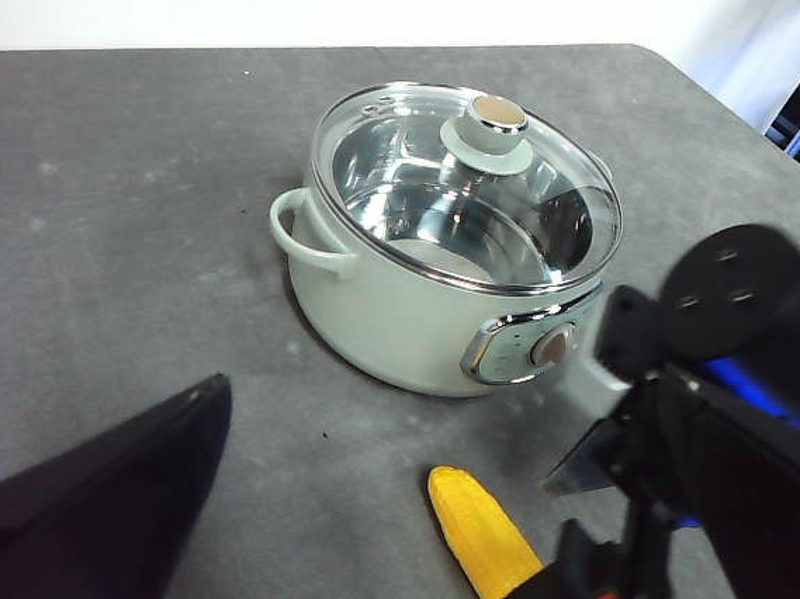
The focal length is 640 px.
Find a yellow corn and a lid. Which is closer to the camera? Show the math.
Yellow corn: at (497, 557), depth ≈ 37.3 cm
Lid: at (506, 215), depth ≈ 57.2 cm
Compare the depths: 37.3 < 57.2
Answer: yellow corn
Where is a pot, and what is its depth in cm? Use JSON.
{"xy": [450, 243], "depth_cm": 58.9}
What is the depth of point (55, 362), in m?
0.431
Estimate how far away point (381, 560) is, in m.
0.397
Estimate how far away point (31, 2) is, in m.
0.636
